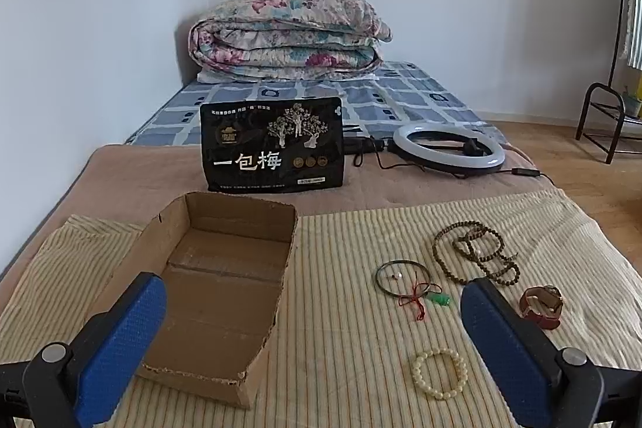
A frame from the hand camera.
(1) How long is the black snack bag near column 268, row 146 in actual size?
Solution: My estimate is 23.4 centimeters.
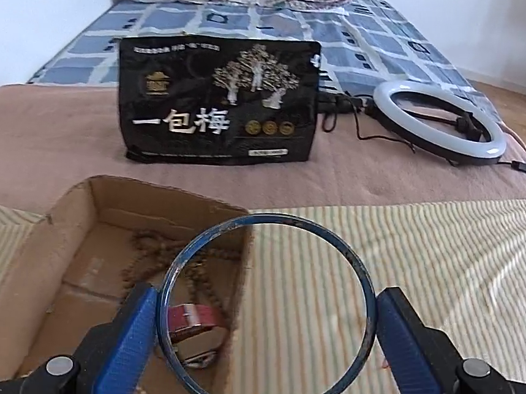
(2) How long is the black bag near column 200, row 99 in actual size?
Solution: My estimate is 23.0 centimeters.
